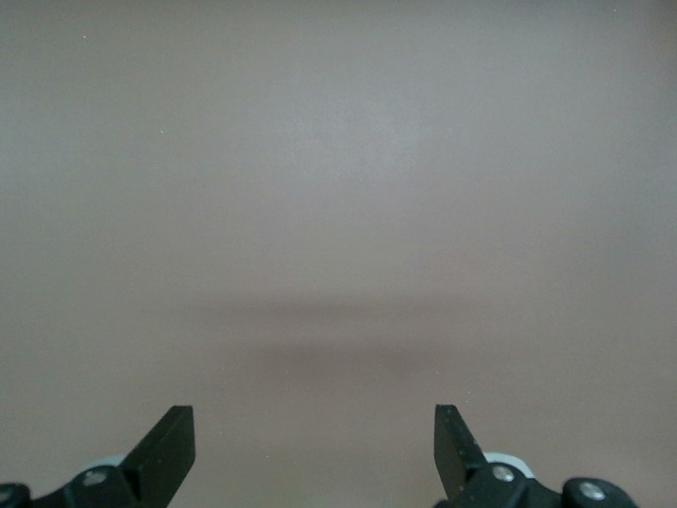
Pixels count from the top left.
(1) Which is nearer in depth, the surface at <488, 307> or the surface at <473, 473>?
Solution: The surface at <473, 473>.
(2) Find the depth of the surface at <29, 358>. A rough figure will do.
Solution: Depth: 0.65 m.
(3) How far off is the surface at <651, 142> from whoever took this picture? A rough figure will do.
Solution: Looks like 0.59 m.
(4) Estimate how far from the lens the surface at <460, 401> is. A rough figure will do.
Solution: 0.65 m.
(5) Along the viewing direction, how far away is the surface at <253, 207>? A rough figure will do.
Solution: It's 0.62 m away.
